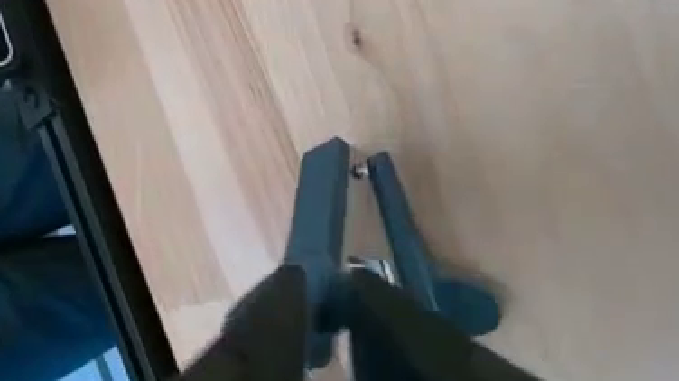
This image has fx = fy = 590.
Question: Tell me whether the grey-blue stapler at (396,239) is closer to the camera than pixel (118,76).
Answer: Yes.

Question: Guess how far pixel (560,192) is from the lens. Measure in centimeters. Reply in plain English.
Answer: The depth of pixel (560,192) is 12.4 cm.

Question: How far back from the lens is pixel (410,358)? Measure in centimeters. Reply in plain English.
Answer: The range from the camera to pixel (410,358) is 7.2 cm.

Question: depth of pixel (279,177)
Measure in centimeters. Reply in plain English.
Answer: From the lens, pixel (279,177) is about 16.6 cm away.

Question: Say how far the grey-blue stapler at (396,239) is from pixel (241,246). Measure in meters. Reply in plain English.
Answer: The straight-line distance between the grey-blue stapler at (396,239) and pixel (241,246) is 0.064 m.

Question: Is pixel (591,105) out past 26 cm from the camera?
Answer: No.

